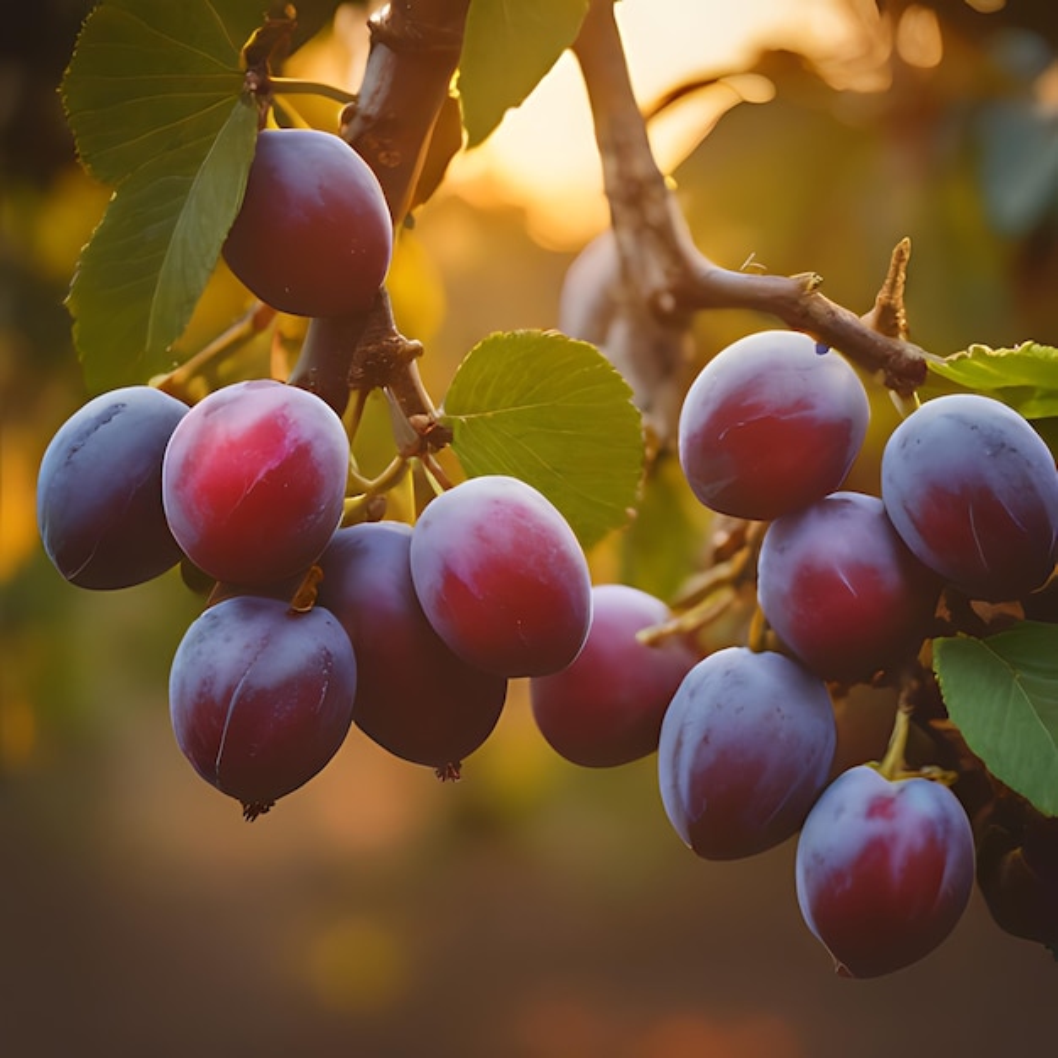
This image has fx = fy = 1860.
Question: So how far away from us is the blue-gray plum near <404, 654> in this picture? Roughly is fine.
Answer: ~356 millimetres.

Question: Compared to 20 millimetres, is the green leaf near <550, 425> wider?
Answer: Yes.

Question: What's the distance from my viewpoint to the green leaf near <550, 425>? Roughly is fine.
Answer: ~380 millimetres.

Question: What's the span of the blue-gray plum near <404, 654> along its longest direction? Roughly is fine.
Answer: ~52 millimetres.

